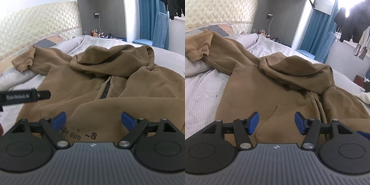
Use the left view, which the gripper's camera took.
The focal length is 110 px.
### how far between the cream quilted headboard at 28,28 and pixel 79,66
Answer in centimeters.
It comes to 81.9 cm.

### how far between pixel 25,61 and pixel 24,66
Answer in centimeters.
It comes to 3.7 cm.

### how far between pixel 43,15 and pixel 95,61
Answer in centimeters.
It comes to 96.6 cm.

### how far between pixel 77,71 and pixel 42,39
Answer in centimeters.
It comes to 80.4 cm.

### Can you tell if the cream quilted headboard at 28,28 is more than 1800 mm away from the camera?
Nope.

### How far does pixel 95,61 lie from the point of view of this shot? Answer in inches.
Maybe 14.7 in.

